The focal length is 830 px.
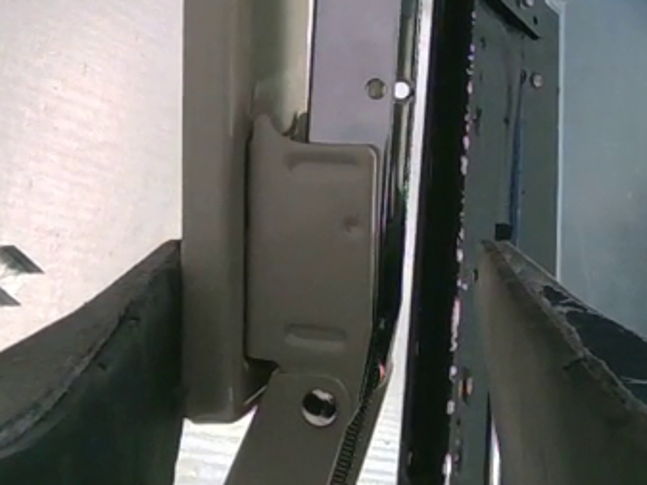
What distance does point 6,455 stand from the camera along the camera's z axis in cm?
6.9

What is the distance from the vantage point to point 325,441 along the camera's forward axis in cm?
13.1

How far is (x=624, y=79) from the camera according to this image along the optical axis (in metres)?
0.695

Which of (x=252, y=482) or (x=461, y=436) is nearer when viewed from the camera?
(x=252, y=482)

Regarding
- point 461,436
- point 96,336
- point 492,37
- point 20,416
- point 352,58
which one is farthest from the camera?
point 492,37

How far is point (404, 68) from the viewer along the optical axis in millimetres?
124

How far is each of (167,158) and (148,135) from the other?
1.1cm

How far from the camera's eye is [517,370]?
11.7cm

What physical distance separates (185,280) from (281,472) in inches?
1.32

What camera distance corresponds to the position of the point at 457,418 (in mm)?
443

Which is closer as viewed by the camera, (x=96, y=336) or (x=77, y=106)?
(x=96, y=336)

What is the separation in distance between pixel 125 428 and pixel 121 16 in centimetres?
21.7

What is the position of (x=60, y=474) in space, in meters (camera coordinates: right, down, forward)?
(-0.025, 0.022, 0.082)

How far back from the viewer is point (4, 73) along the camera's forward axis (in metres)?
0.253

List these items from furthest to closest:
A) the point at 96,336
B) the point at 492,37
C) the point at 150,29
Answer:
the point at 492,37, the point at 150,29, the point at 96,336

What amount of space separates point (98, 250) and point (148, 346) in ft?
0.562

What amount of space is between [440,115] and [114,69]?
0.745ft

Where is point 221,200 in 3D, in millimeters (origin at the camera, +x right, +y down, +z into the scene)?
(-15, -7, 127)

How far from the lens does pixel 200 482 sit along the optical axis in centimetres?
30.7

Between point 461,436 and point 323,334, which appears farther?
point 461,436

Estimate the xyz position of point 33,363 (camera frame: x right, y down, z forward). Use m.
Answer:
(-0.032, 0.013, 0.093)

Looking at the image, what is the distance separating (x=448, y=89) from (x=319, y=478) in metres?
0.370

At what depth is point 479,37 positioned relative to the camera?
49.2 cm
